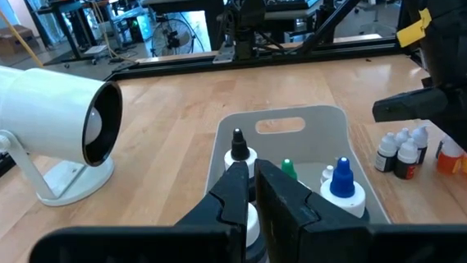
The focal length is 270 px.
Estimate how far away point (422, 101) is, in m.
0.221
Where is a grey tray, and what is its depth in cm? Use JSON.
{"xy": [313, 145], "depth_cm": 32.8}
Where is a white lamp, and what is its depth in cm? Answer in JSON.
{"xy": [47, 113], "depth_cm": 28.2}
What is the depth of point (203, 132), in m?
0.443
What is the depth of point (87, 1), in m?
3.976
